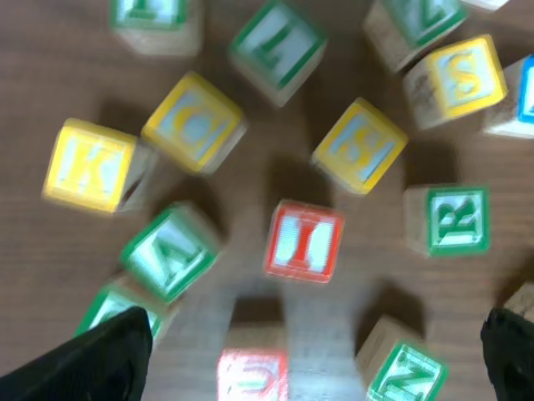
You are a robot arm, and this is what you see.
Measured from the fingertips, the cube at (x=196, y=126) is ninety-nine millimetres away.
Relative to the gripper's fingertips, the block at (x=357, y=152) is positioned twenty millimetres to the right, twenty-two millimetres up and eighty-one millimetres forward.
